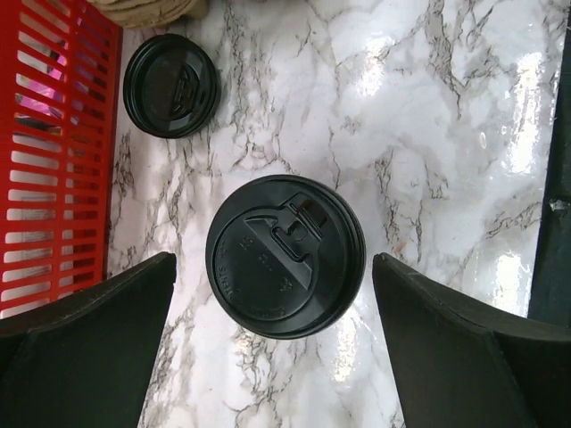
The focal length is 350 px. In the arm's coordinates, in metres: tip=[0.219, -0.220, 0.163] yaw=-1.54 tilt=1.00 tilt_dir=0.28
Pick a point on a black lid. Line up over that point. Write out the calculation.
Black lid: pixel (286, 241)
Spot straight below the gripper: (296, 259)
Gap right in the image ~ -0.005 m
Gap up in the image ~ 0.009 m
Image right, in the arm's axes = (cos(yaw), sin(yaw)) = (cos(-1.54), sin(-1.54)) = (0.031, -1.000)
Image up, in the arm's axes = (-sin(yaw), cos(yaw)) = (1.000, 0.031)
Move = gap right * image right + gap up * image up = -0.005 * (0.031, -1.000) + 0.009 * (1.000, 0.031) = (0.009, 0.005) m
Goal = tip + move = (0.219, -0.220) + (0.009, 0.005) = (0.228, -0.215) m
Length of the move = sqrt(0.009**2 + 0.005**2) = 0.010 m
Already lined up (within 0.02 m)? 0.010 < 0.02, so yes
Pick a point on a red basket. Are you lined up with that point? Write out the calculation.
Red basket: pixel (60, 49)
Spot straight below the gripper: (296, 259)
Gap right in the image ~ -0.225 m
Gap up in the image ~ 0.177 m
Image right, in the arm's axes = (cos(yaw), sin(yaw)) = (cos(-1.54), sin(-1.54)) = (0.031, -1.000)
Image up, in the arm's axes = (-sin(yaw), cos(yaw)) = (1.000, 0.031)
Move = gap right * image right + gap up * image up = -0.225 * (0.031, -1.000) + 0.177 * (1.000, 0.031) = (0.170, 0.230) m
Goal = tip + move = (0.219, -0.220) + (0.170, 0.230) = (0.389, 0.010) m
Length of the move = sqrt(0.170**2 + 0.230**2) = 0.286 m
Lined up (within 0.02 m)? 0.286 >= 0.02, so no
